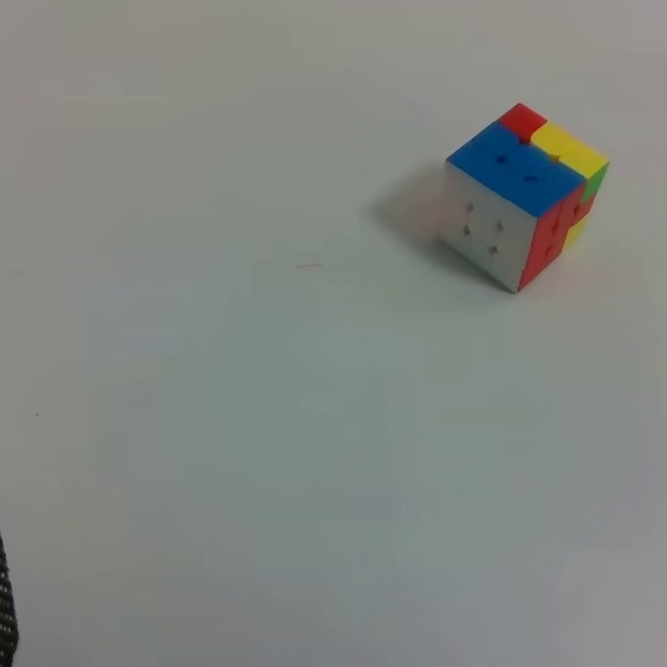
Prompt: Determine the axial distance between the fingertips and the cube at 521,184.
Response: ~0.311 m

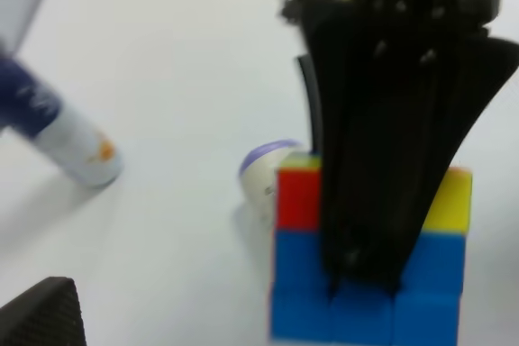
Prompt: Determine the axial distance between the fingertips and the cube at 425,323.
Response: ~0.032 m

